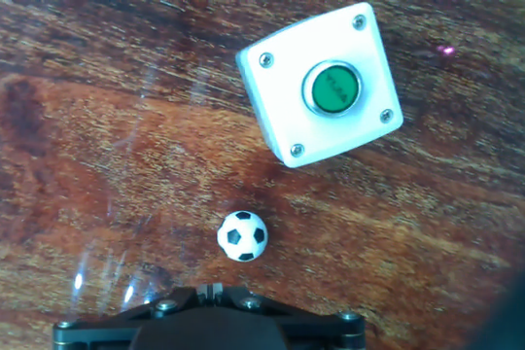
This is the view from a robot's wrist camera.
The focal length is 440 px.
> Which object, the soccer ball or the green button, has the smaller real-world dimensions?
green button
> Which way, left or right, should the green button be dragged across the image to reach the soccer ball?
left
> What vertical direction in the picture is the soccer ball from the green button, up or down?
down
